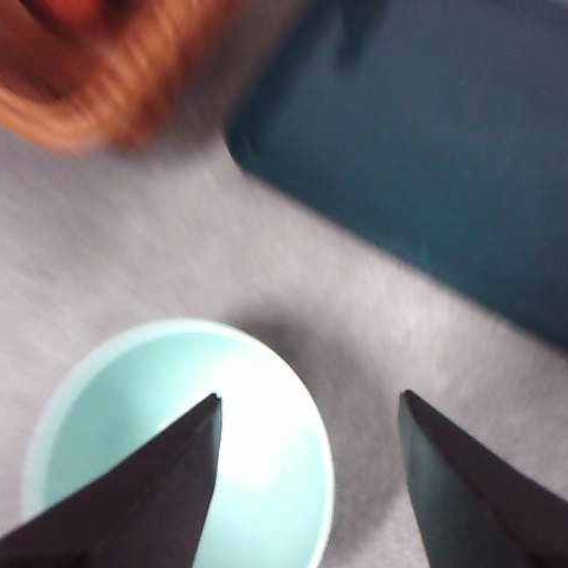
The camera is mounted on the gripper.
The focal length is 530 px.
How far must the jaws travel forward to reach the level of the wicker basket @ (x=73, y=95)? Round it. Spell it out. Twenty-three centimetres.
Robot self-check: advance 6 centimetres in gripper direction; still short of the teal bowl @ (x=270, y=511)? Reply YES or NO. YES.
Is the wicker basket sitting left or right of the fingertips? Left.
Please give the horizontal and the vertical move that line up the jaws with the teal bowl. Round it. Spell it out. Left two centimetres / down eleven centimetres.
